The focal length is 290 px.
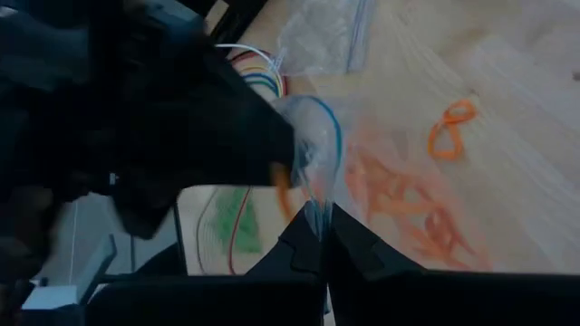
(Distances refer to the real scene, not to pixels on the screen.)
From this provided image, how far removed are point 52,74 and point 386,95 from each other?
0.289 m

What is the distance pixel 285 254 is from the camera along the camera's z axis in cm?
6.7

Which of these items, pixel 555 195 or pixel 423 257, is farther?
pixel 423 257

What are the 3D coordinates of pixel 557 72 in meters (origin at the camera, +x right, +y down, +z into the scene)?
(0.204, -0.070, 0.224)

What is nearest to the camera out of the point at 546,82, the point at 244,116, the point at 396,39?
the point at 244,116

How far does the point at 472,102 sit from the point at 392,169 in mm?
92

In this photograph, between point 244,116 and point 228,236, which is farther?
point 228,236

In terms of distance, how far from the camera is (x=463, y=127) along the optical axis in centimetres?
26.1

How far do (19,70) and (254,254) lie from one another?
0.344m

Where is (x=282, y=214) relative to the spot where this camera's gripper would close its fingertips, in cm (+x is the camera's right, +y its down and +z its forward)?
(-2.4, 4.7, 28.1)

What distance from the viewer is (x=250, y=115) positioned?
13.2 cm

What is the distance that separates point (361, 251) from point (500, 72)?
0.867 feet

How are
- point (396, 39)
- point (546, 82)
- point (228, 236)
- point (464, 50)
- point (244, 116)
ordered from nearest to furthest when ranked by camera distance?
point (244, 116) < point (546, 82) < point (464, 50) < point (396, 39) < point (228, 236)

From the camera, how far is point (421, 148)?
282 millimetres

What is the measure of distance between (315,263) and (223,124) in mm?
89

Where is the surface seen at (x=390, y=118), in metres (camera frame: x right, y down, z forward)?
(0.104, -0.049, 0.313)

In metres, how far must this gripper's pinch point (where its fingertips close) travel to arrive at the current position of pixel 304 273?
0.051

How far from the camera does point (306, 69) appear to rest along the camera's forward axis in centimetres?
41.3

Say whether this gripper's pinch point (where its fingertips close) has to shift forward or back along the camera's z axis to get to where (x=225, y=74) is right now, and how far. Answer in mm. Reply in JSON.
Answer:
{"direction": "forward", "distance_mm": 18}

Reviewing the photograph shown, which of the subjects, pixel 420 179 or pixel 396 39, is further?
pixel 396 39

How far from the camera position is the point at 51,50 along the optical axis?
11.3 centimetres

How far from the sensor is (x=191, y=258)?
516 mm

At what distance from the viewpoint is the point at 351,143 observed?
13.34 inches

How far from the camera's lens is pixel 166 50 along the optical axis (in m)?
0.117

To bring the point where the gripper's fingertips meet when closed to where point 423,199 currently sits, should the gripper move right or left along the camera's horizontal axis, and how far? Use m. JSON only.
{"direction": "right", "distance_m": 0.111}

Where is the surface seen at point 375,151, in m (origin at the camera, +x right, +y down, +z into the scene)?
(0.089, -0.014, 0.316)

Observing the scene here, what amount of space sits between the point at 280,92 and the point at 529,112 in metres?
0.296
